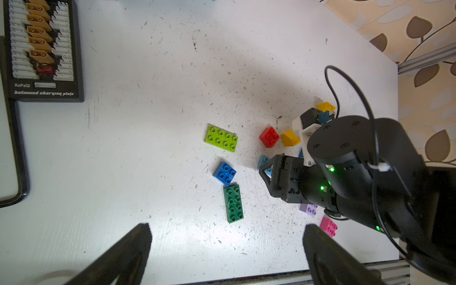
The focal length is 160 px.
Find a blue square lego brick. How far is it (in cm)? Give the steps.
Position in the image: (224, 173)
Endpoints: (216, 168), (232, 178)
Apparent span = √((232 − 216)² + (178 − 168)²) = 19 px
True span ≈ 3.6 cm
Distance from the camera = focal length × true span ÷ apparent span = 160 × 3.6 ÷ 19 = 30.3 cm
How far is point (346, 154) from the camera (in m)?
0.146
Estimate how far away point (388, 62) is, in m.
0.634
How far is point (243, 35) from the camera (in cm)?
36.0
